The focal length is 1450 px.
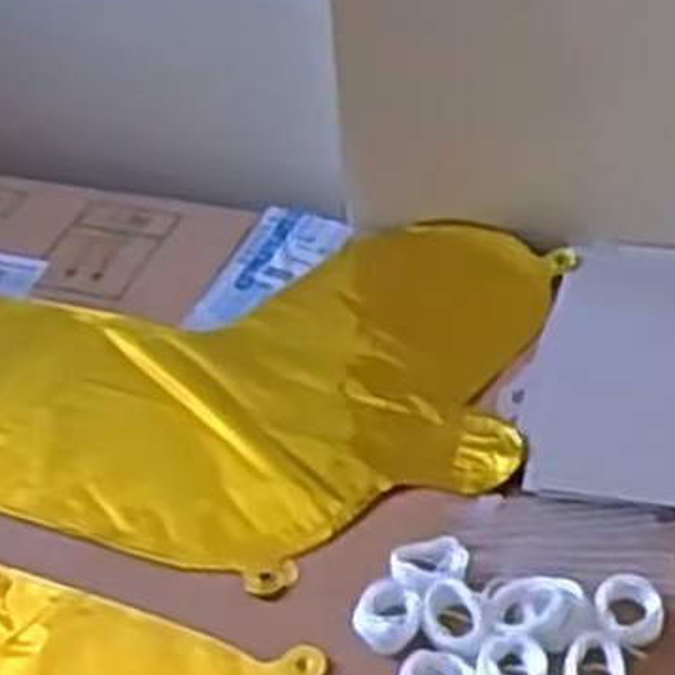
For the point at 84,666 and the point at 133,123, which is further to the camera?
the point at 133,123

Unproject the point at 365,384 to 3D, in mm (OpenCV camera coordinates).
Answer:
(13, 21, 665)

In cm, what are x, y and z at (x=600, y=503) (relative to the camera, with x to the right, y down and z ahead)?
(10.6, 6.7, 59.6)

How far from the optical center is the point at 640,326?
26.99 inches

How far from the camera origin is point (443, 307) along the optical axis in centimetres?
70.6

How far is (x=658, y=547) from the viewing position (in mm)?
576

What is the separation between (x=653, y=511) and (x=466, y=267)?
0.181 m

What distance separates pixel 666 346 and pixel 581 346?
0.039m

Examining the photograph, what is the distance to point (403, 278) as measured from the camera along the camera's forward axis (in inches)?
28.68

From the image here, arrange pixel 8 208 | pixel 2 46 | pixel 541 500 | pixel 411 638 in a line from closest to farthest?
pixel 411 638
pixel 541 500
pixel 8 208
pixel 2 46

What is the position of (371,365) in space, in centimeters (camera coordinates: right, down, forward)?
(1.6, 1.3, 67.5)

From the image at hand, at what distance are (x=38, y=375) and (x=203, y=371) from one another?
80 mm

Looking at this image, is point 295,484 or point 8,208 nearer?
point 295,484

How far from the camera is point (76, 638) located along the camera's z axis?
1.839 ft

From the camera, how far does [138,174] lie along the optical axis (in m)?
1.444

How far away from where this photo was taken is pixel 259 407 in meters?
0.654

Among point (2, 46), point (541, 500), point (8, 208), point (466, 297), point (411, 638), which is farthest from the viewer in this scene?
point (2, 46)

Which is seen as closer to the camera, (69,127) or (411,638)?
(411,638)

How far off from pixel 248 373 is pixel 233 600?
0.133 m

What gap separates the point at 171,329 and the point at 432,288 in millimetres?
130

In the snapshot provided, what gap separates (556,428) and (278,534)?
13.1cm

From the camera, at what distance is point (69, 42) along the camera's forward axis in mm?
1325

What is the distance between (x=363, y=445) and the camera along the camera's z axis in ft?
2.083
